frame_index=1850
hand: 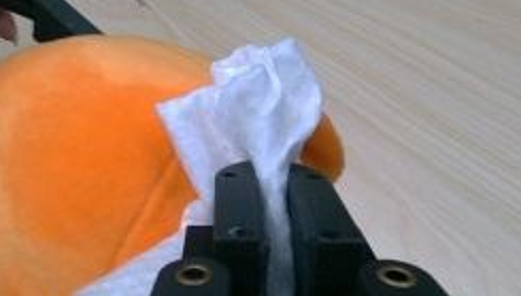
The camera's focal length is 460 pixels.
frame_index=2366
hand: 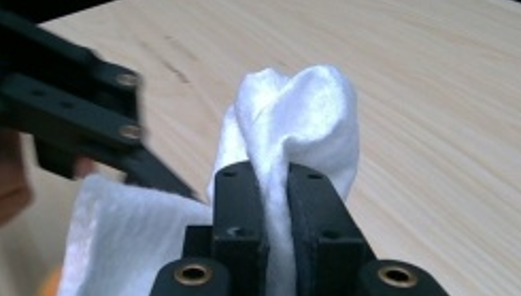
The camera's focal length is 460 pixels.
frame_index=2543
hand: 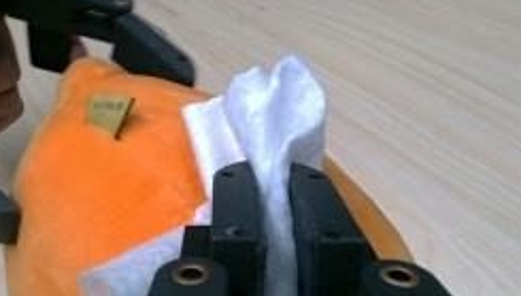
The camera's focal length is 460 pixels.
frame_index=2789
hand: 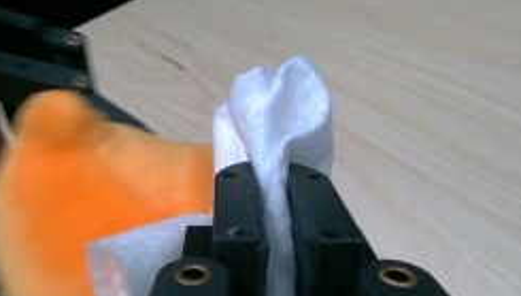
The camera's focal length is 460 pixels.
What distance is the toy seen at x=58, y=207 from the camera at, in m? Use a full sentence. The toy seen at x=58, y=207 has a depth from the camera of 0.106 m.
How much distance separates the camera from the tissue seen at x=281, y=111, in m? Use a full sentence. The camera is separated from the tissue seen at x=281, y=111 by 0.132 m.
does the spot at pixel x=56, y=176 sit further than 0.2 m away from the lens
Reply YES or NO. NO.
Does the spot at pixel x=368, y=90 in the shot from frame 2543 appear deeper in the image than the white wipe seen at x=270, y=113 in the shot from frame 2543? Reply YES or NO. YES.
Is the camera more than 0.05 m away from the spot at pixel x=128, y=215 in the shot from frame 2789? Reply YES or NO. YES.
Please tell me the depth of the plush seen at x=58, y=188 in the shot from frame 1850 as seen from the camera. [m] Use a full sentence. In camera coordinates, the plush seen at x=58, y=188 in the shot from frame 1850 has a depth of 0.107 m.
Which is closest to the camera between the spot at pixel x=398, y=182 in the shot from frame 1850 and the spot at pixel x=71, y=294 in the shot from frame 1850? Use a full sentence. Comparing the spot at pixel x=398, y=182 in the shot from frame 1850 and the spot at pixel x=71, y=294 in the shot from frame 1850, the smaller distance from the camera belongs to the spot at pixel x=71, y=294 in the shot from frame 1850.
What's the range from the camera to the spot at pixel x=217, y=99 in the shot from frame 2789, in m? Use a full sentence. The spot at pixel x=217, y=99 in the shot from frame 2789 lies at roughly 0.358 m from the camera.
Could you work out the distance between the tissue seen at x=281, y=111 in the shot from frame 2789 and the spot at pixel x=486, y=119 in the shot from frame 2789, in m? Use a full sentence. A string stretched from the tissue seen at x=281, y=111 in the shot from frame 2789 to the spot at pixel x=486, y=119 in the shot from frame 2789 would measure 0.202 m.
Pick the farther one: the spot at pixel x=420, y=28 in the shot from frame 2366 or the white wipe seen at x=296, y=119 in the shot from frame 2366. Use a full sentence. Of the spot at pixel x=420, y=28 in the shot from frame 2366 and the white wipe seen at x=296, y=119 in the shot from frame 2366, the more distant from the viewpoint is the spot at pixel x=420, y=28 in the shot from frame 2366.
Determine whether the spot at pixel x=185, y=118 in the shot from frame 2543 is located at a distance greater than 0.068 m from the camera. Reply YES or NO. YES.
